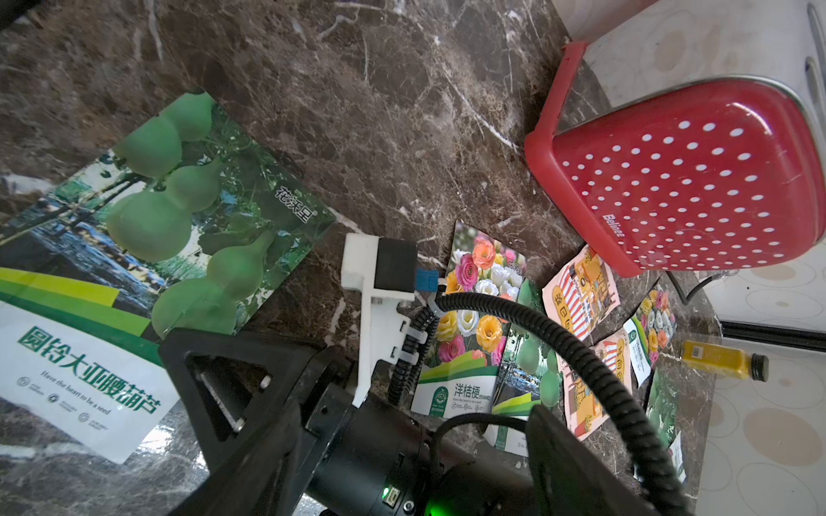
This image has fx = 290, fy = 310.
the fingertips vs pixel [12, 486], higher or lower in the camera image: higher
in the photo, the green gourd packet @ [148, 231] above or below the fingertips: above
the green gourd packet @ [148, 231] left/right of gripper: left
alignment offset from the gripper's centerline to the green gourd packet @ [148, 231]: 0.152 meters left, 0.025 meters up
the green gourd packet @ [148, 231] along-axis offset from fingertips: 0.095 meters
